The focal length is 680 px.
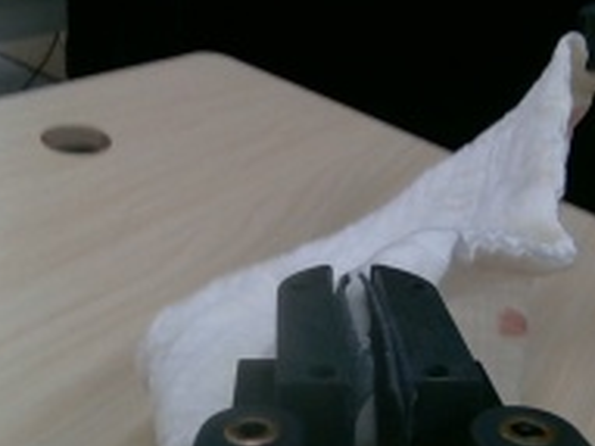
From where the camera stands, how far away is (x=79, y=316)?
13.07 inches

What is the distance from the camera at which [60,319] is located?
0.328m

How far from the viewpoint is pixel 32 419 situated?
10.76 inches

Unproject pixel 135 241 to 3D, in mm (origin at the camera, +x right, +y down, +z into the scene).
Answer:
(-95, 11, 395)

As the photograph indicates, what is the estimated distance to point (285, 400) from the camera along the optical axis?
0.079 meters

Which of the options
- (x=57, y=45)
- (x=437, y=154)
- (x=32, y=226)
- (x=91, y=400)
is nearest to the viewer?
(x=91, y=400)

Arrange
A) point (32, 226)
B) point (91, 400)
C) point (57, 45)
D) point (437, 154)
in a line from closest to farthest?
1. point (91, 400)
2. point (32, 226)
3. point (437, 154)
4. point (57, 45)

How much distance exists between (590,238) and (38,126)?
424 millimetres

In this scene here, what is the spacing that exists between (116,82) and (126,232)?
23.4 cm

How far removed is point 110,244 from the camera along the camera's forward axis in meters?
0.389

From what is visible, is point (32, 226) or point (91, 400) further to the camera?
point (32, 226)

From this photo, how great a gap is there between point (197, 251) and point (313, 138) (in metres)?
0.206

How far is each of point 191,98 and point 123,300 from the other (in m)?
0.291

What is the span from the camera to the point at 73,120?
517 millimetres

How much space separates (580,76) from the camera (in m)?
0.282

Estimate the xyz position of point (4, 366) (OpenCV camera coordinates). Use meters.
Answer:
(-0.131, 0.064, 0.294)

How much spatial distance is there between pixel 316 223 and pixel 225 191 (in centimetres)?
6.6

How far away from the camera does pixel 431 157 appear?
59.5 centimetres

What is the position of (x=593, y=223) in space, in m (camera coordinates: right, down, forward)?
(0.238, 0.001, 0.547)

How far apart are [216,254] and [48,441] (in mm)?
162

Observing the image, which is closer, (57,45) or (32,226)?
(32,226)

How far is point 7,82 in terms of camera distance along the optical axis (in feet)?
6.438
